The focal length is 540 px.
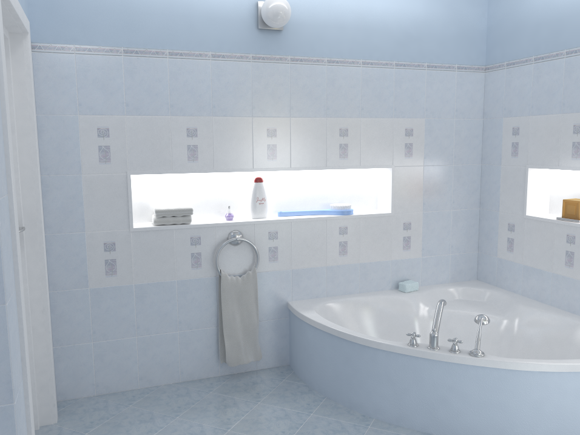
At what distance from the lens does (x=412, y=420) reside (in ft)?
9.28

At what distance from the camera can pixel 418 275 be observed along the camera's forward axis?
12.9 ft

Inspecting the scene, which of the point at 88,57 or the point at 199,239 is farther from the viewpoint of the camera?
the point at 199,239

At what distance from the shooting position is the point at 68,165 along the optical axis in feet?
10.0

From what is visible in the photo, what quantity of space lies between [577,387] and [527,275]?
1161 mm

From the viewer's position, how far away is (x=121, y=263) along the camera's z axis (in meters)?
3.21

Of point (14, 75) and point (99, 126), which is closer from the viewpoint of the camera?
point (14, 75)

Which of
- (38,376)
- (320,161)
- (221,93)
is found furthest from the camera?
(320,161)

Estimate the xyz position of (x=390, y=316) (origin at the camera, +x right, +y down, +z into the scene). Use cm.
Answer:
(69, 68, 369)

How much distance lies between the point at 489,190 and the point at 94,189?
272 cm

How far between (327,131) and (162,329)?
65.0 inches

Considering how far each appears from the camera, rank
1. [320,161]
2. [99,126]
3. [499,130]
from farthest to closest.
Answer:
[499,130]
[320,161]
[99,126]

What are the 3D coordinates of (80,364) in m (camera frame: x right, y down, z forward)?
(-1.24, 0.87, 3.21)

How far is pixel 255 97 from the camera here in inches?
132

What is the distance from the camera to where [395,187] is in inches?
149

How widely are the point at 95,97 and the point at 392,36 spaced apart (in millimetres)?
1965

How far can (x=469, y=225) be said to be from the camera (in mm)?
4044

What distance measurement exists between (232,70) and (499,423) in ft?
8.05

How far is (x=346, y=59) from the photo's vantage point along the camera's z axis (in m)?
3.54

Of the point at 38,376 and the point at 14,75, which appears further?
the point at 38,376

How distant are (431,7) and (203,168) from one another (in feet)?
6.35

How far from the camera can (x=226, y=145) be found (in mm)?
3341

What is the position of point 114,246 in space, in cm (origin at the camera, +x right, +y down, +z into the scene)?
(-103, 17, 319)
